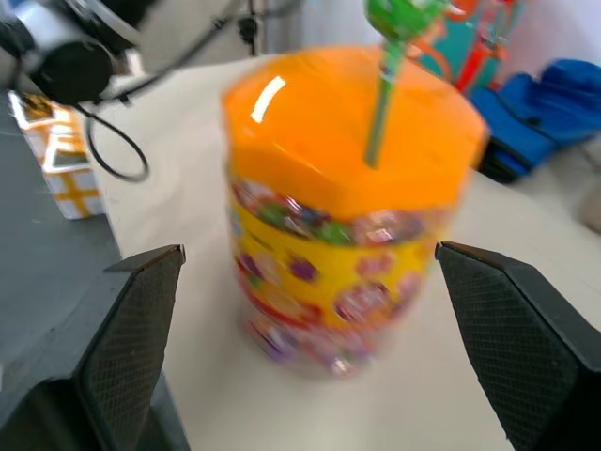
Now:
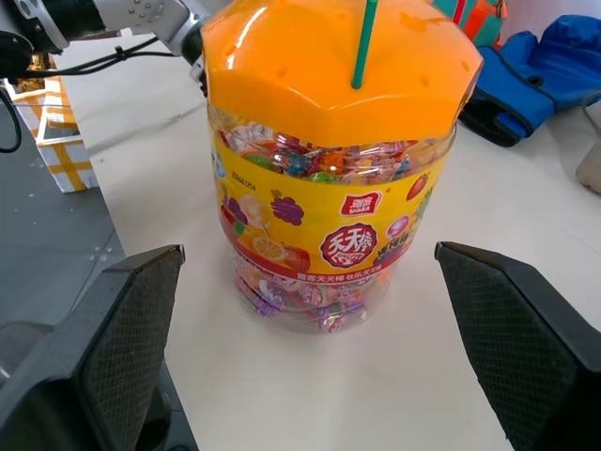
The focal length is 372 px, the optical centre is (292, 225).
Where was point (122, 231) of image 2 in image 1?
hidden
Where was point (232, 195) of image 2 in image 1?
[247, 252]
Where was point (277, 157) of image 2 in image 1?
[293, 222]
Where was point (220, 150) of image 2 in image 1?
[237, 211]
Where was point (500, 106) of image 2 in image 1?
[499, 145]
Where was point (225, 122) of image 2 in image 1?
[243, 185]
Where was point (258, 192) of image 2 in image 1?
[274, 252]
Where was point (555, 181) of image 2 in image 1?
[556, 220]
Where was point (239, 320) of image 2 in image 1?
[249, 365]
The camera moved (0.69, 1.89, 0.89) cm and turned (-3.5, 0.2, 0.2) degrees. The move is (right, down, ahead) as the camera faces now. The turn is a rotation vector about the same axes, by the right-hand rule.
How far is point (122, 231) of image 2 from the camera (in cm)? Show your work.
Same point in image 1: hidden, so can't triangulate
Estimated depth ≈ 35.0 cm
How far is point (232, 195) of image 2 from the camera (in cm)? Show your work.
Same point in image 1: (247, 252)
Lens distortion: small
Corrected for the turn = (247, 252) rotated by (3.5, -0.2, -0.2) degrees = (246, 229)
Parallax in y = 229 − 195 = 34 px
Pixels from centre = 229 − 225 = 4 px
Depth = (focal length × move down − pixels from centre × move ahead) ÷ parallax = (372 × 1.89 − 4 × 0.89) ÷ 34 = (703.08 − 3.56) ÷ 34 = 699.52 ÷ 34 = 20.6 cm
